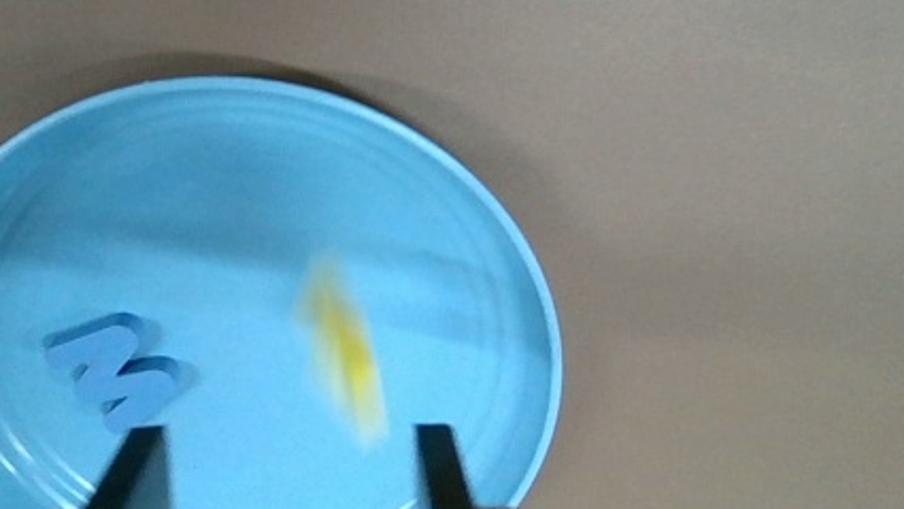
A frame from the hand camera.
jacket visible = False
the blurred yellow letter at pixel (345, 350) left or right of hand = Right
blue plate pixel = (237, 182)
